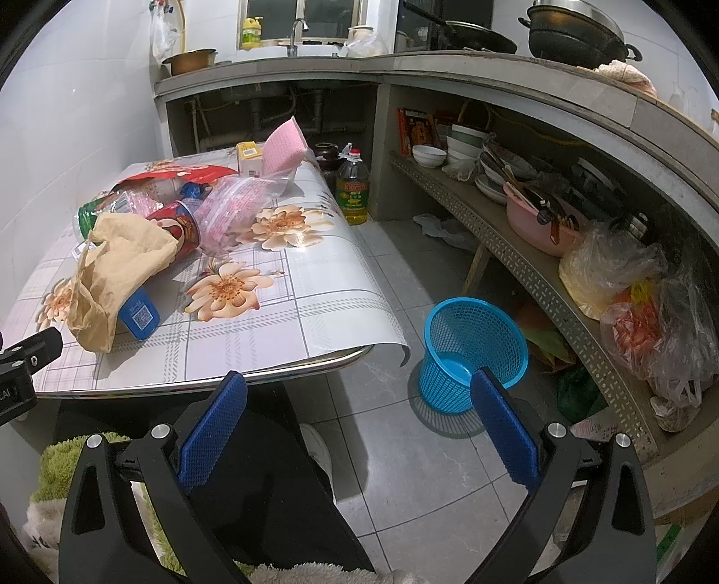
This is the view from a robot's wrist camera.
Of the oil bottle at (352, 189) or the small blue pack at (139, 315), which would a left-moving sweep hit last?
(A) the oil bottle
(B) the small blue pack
B

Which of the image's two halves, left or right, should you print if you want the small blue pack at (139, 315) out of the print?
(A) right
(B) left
A

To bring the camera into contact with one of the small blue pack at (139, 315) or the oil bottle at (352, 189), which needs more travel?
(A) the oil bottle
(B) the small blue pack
A

